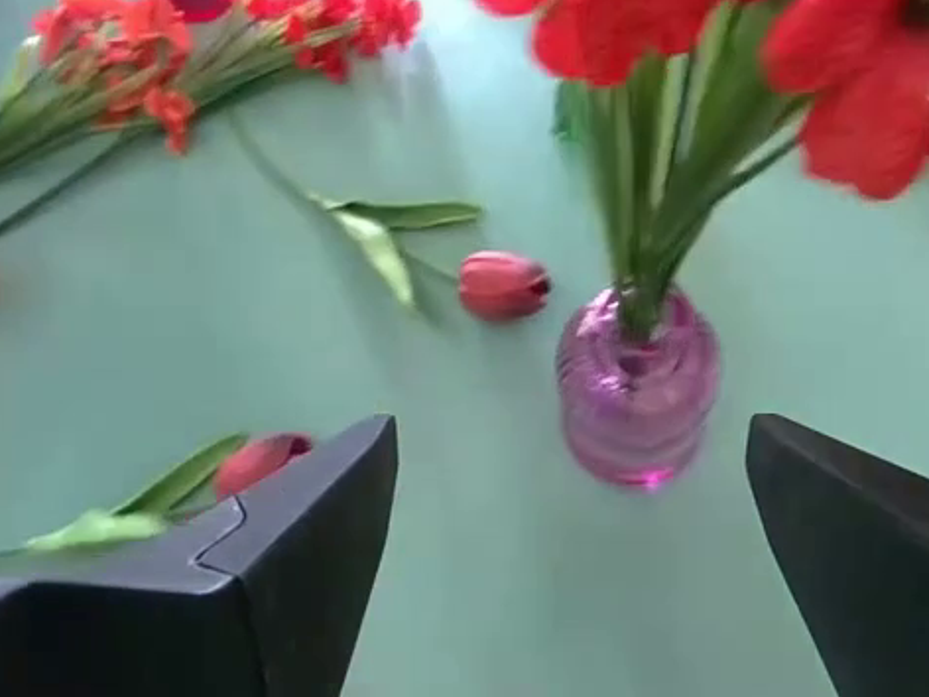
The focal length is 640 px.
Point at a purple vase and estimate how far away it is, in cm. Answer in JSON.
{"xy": [634, 390], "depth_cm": 21.4}
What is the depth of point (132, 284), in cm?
38.0
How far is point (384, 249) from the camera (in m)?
0.345
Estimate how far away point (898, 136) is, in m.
0.073
